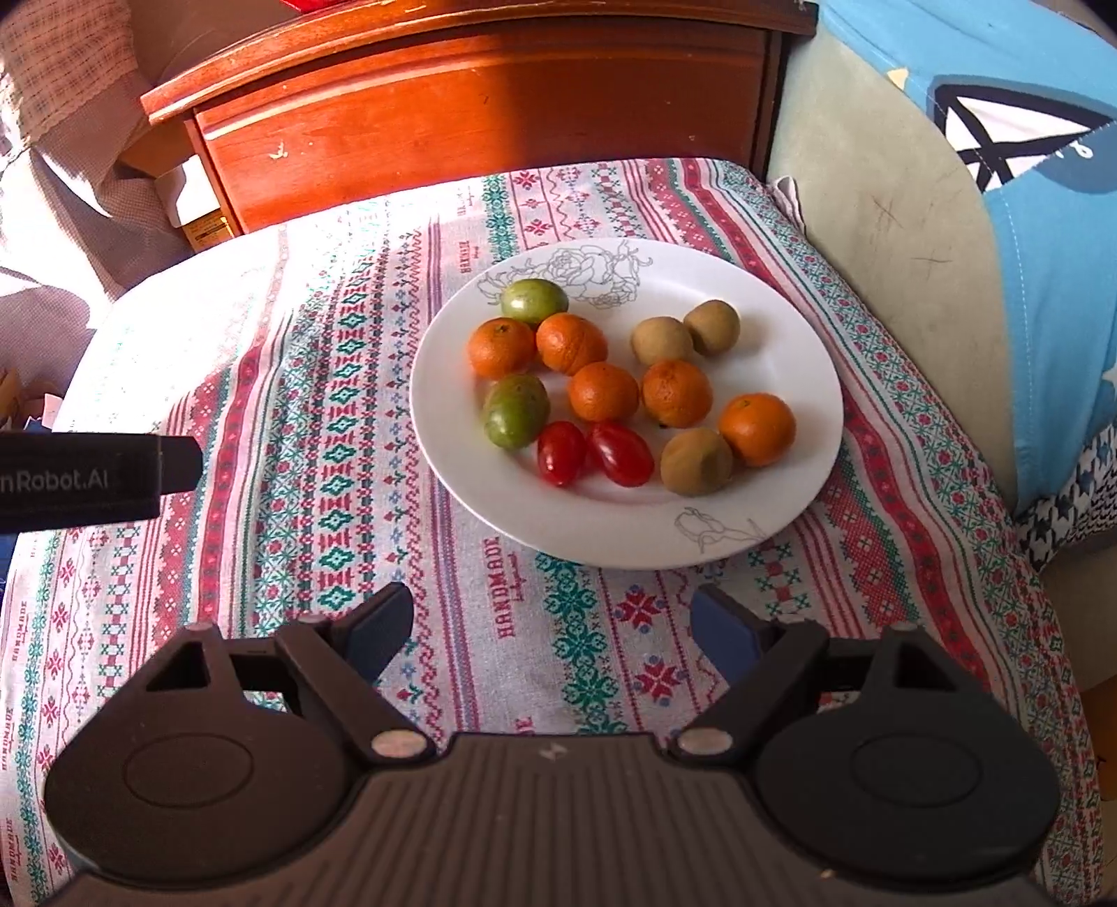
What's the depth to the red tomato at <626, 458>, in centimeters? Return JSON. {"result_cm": 20.2}
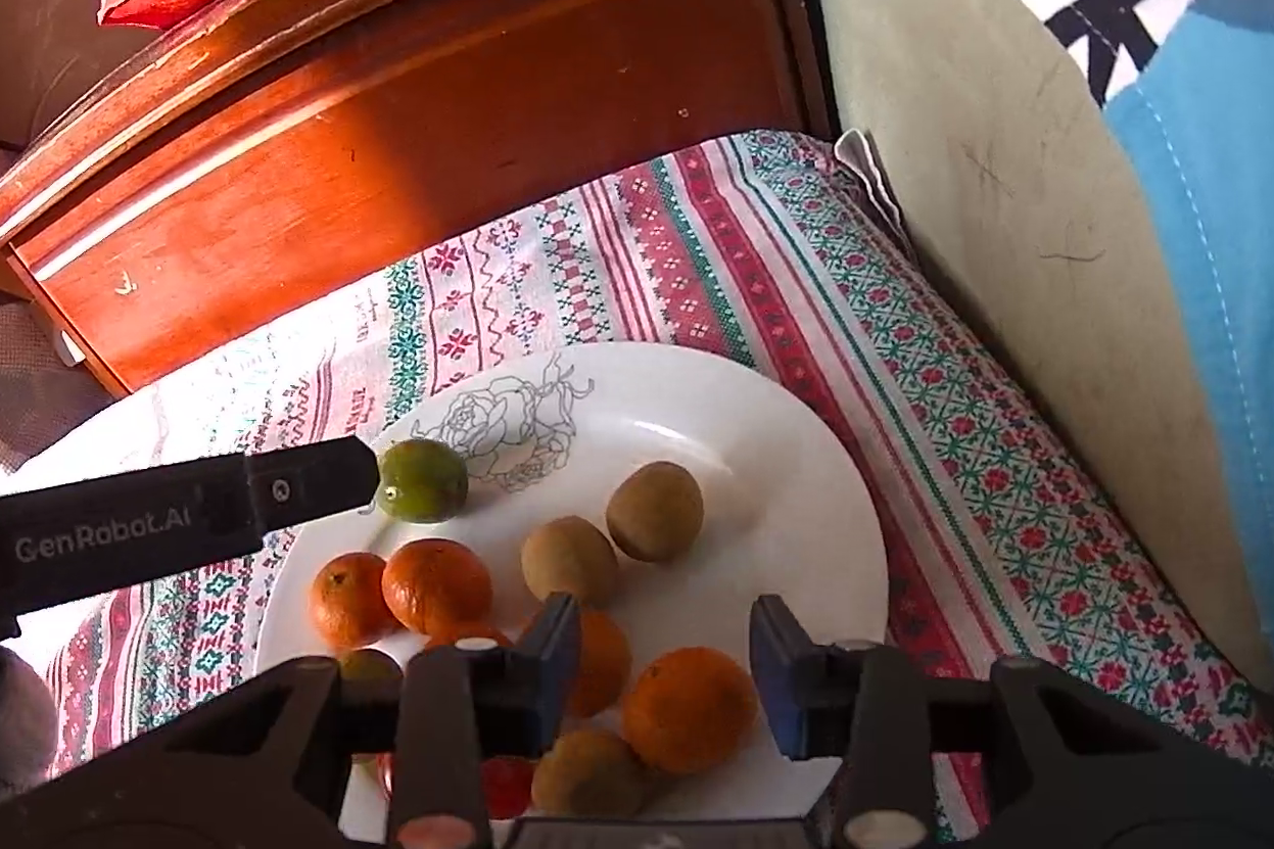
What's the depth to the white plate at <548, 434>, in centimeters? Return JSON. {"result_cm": 27.1}
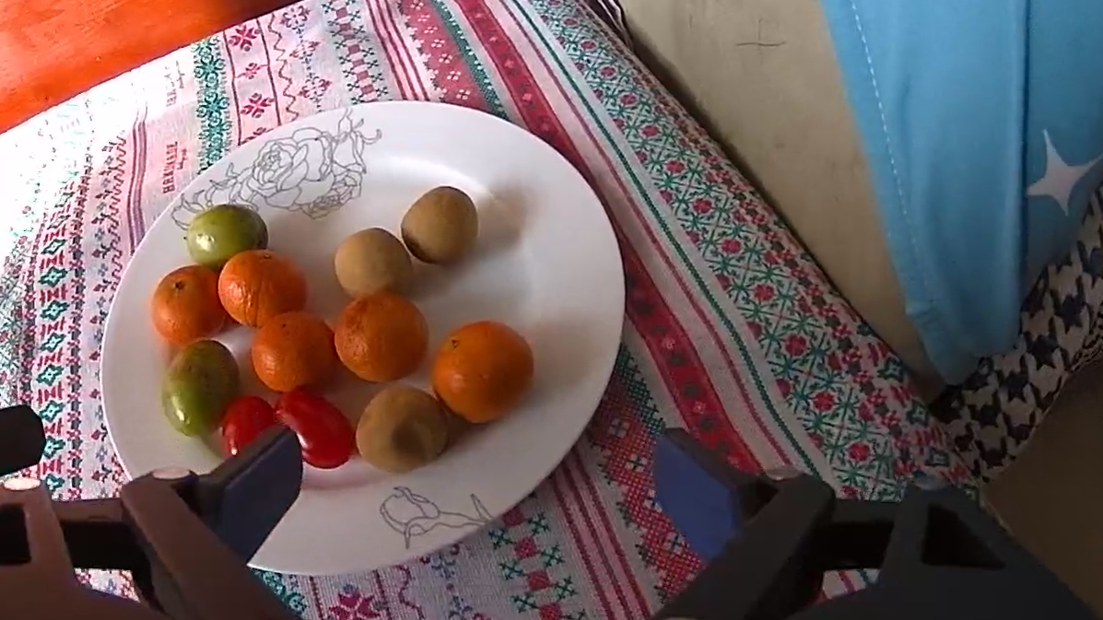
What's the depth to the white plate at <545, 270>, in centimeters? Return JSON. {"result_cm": 25.0}
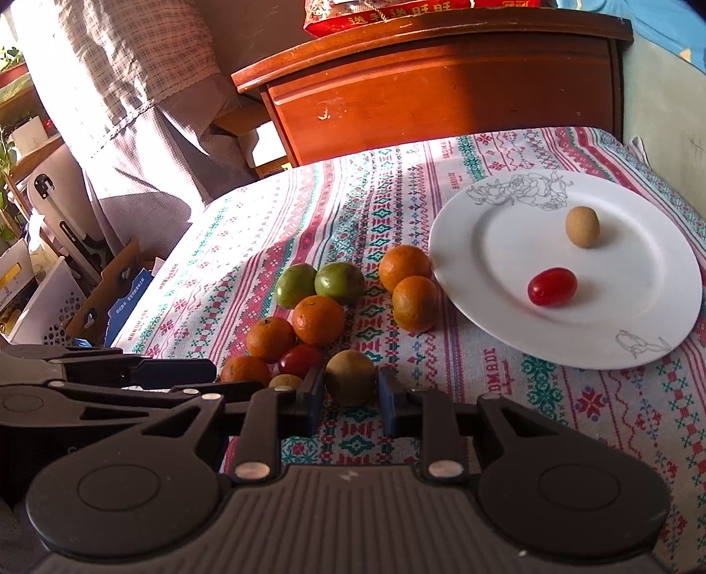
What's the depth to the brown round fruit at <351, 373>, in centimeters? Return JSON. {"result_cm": 13.9}
